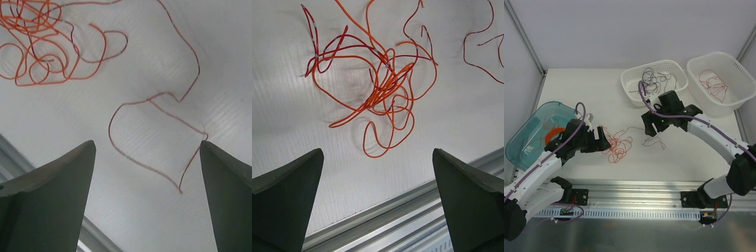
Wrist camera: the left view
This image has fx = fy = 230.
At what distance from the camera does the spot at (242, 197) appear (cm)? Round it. I'd estimate 8 cm.
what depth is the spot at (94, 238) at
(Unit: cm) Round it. About 34 cm from the camera.
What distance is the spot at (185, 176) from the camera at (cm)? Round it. Maybe 29 cm.
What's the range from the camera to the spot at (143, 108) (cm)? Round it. Roughly 28 cm from the viewpoint.
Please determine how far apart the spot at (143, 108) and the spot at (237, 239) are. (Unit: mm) That's roughly 205 mm.
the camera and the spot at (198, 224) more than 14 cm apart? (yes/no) yes
